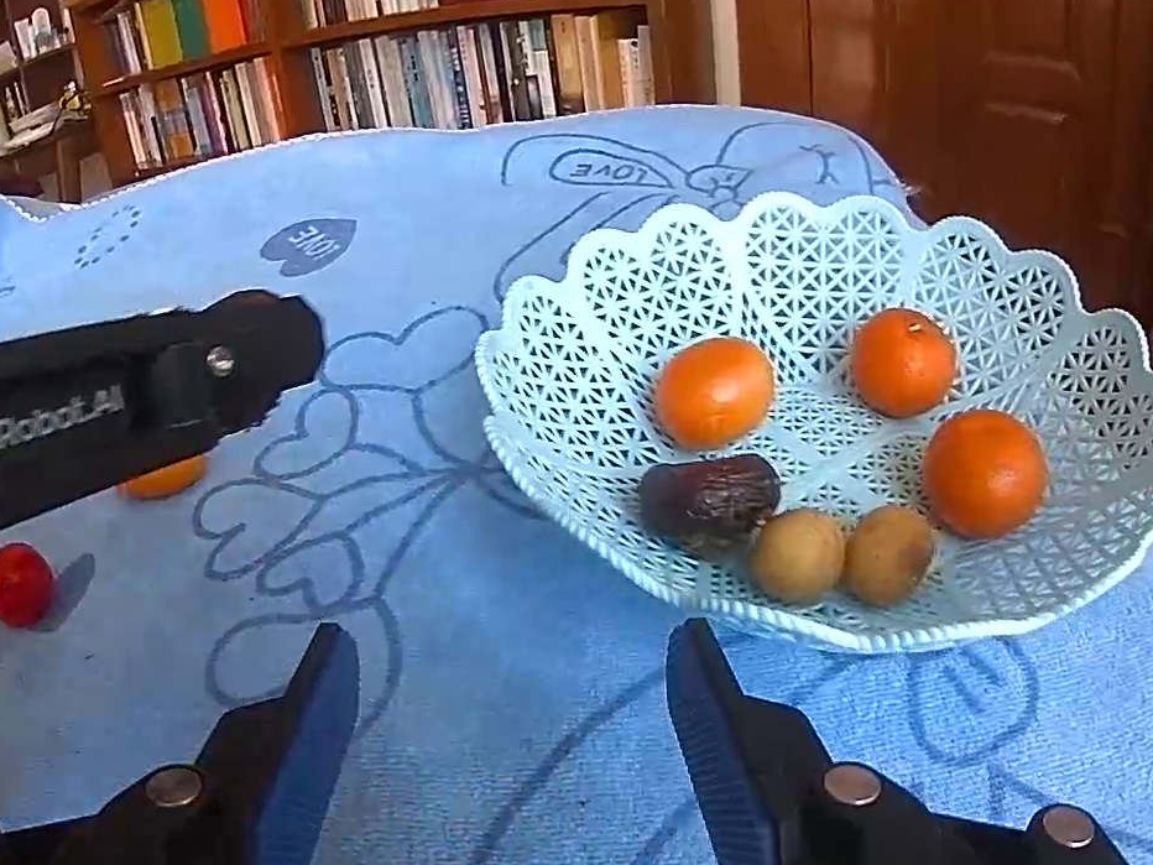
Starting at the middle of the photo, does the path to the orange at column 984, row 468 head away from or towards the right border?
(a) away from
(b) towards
b
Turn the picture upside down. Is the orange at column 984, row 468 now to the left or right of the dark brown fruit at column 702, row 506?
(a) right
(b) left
b
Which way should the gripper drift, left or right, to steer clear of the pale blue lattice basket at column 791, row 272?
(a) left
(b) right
a
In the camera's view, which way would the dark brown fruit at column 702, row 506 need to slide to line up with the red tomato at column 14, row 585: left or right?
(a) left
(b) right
a
